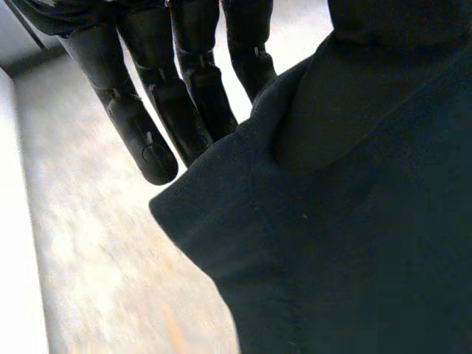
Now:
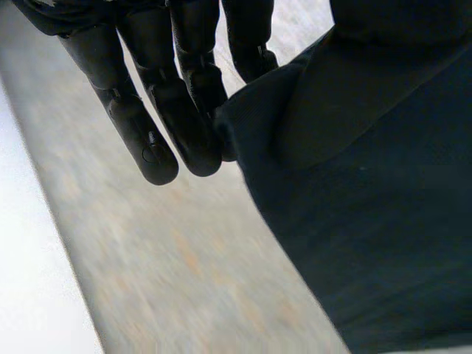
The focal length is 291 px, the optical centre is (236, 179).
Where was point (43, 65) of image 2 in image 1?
[61, 128]
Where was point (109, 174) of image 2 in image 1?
[104, 238]
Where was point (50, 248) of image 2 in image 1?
[29, 316]
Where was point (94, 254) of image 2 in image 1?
[74, 324]
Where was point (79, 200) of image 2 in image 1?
[70, 263]
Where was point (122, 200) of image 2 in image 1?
[113, 266]
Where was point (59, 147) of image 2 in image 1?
[60, 206]
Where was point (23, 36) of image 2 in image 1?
[49, 102]
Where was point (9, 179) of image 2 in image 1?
[3, 237]
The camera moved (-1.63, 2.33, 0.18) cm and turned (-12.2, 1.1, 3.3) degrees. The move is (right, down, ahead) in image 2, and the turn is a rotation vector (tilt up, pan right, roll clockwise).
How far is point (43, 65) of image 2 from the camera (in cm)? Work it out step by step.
In image 1: (61, 128)
Lens distortion: small
Corrected for the turn = (61, 128) rotated by (12.2, -1.1, -3.3) degrees = (38, 71)
Shift in y = 71 - 65 = 6 px, too small to triangulate
Depth: about 90.6 cm
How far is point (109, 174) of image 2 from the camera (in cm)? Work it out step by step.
In image 1: (104, 238)
Lens distortion: small
Corrected for the turn = (104, 238) rotated by (12.2, -1.1, -3.3) degrees = (102, 183)
Shift in y = 183 - 174 = 9 px, too small to triangulate
Depth: about 70.7 cm
